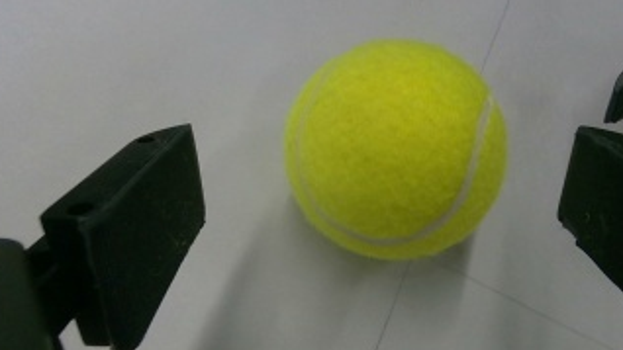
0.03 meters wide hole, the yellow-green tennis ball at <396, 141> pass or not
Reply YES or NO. NO
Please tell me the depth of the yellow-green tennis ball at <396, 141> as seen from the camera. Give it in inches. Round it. 4 inches
